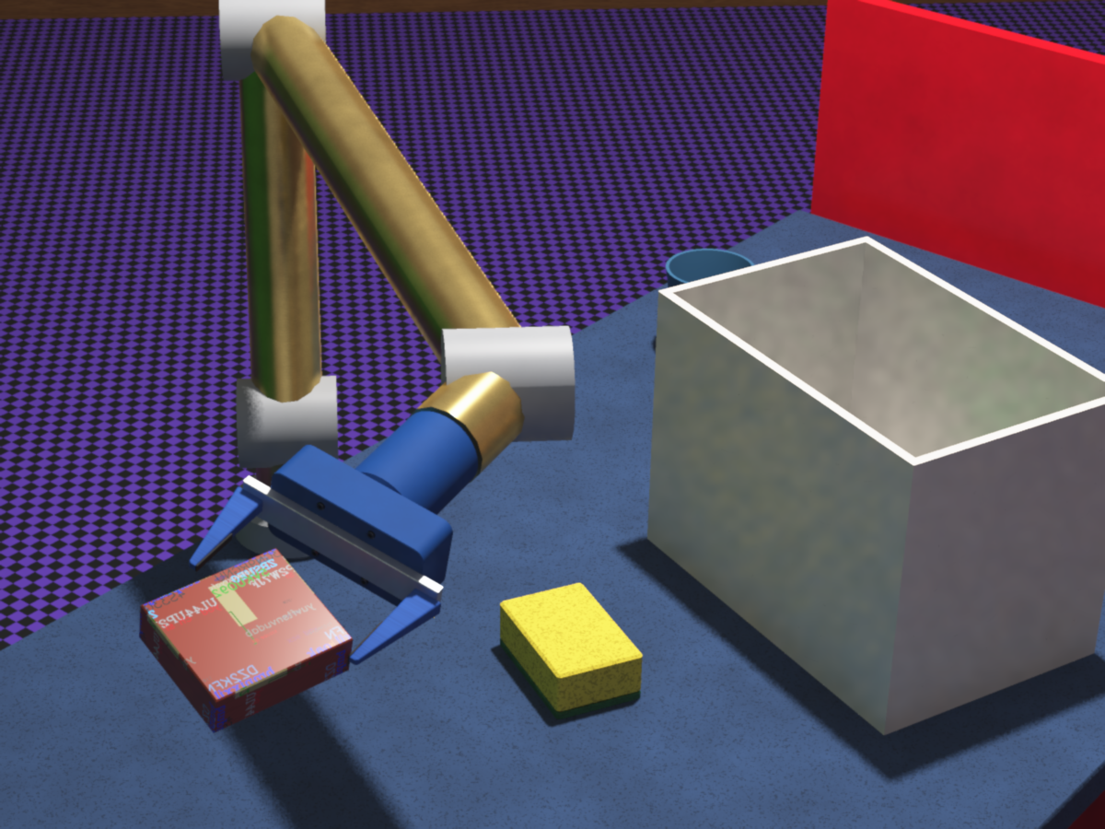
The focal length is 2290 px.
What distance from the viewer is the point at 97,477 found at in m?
3.22

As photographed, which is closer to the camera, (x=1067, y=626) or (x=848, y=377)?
(x=1067, y=626)

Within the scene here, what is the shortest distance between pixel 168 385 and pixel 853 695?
200.4 cm

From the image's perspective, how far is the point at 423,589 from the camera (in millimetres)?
1255

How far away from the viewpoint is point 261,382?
175.6 centimetres

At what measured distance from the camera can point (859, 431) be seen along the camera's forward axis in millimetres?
1549

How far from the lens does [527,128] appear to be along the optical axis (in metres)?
4.38

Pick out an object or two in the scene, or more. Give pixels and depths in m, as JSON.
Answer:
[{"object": "sponge", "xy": [570, 650], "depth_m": 1.629}]

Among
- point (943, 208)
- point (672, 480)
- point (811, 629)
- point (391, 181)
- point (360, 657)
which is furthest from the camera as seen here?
point (943, 208)

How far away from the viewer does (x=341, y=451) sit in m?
3.29

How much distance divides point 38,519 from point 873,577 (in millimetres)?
1794

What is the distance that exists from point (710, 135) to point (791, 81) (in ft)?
1.14

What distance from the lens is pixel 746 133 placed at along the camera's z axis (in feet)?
14.38

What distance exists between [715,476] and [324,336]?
6.411 ft

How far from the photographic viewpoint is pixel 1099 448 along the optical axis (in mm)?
1603

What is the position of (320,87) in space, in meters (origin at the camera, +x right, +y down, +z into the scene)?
(-0.162, -0.228, 1.601)

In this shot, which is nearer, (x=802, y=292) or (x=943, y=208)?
(x=802, y=292)

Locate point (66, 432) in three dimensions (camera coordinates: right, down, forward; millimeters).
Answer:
(-705, 26, 3327)
